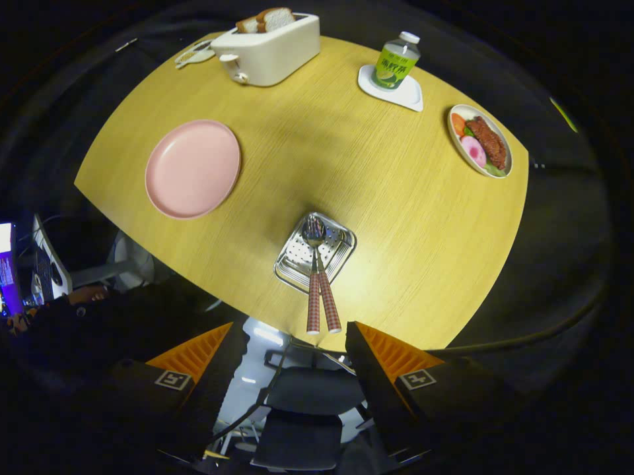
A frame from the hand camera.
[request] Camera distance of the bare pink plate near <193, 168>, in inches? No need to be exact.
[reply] Looks like 13 in.
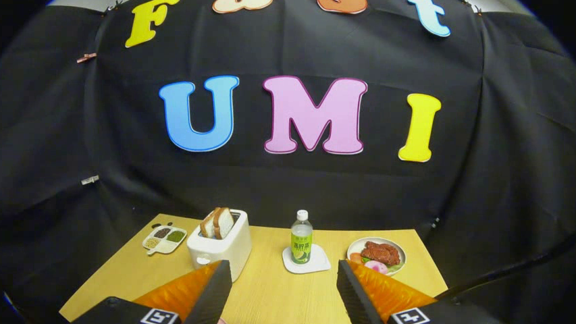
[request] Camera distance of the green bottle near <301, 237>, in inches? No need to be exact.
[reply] Looks like 23 in.
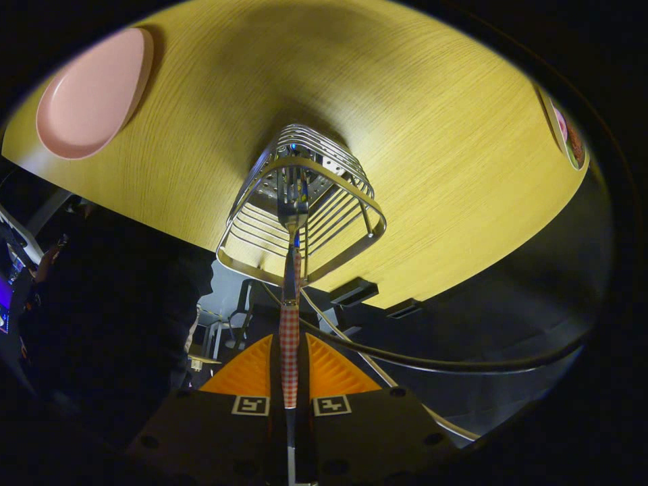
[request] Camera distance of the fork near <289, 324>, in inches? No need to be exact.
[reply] Looks like 5 in.
